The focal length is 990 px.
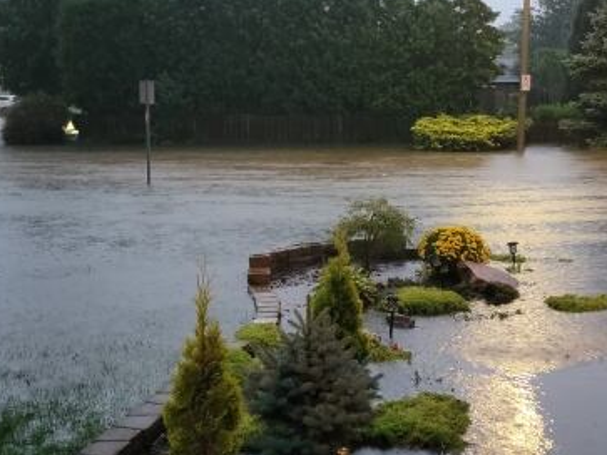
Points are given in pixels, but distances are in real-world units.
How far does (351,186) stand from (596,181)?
19.0 ft

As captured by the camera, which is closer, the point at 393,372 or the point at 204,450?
the point at 204,450

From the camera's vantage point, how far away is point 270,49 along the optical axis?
4201 cm

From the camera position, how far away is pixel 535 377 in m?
6.63

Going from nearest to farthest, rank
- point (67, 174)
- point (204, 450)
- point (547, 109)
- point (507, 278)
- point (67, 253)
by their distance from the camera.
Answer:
point (204, 450) → point (507, 278) → point (67, 253) → point (67, 174) → point (547, 109)

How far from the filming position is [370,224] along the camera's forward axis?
11.6m

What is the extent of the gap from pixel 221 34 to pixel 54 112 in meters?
7.73

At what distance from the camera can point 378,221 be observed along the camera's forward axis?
11.7 m

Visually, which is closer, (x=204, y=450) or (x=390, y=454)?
(x=204, y=450)

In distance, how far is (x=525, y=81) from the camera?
34262mm

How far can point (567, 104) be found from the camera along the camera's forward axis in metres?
42.1

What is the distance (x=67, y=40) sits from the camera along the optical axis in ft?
135

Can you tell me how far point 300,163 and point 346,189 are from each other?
8.99m

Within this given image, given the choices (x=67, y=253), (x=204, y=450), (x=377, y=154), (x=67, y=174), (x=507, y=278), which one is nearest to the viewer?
(x=204, y=450)

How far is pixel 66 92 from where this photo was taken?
140 feet

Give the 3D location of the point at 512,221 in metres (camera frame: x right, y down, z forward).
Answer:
(3.30, -0.09, 15.74)

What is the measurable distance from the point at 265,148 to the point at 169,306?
97.0ft

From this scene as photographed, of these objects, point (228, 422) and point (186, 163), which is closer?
point (228, 422)

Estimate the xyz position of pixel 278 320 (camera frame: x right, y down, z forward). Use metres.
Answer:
(-0.21, 0.77, 8.19)

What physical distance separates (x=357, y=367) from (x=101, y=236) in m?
9.97

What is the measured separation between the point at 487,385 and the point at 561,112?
1403 inches

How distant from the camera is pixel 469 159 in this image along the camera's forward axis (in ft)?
103

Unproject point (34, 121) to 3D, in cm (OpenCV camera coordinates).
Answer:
(-1101, -434, 4037)
